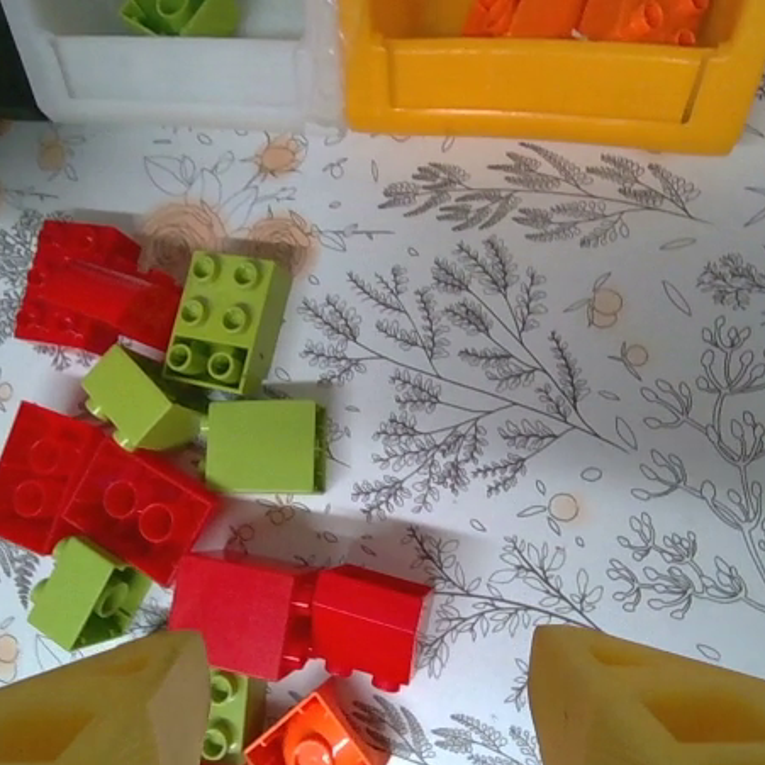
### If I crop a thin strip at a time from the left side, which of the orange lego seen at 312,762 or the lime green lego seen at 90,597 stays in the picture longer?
the orange lego

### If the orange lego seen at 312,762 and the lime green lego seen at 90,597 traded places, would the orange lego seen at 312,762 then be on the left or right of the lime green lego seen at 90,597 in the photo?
left

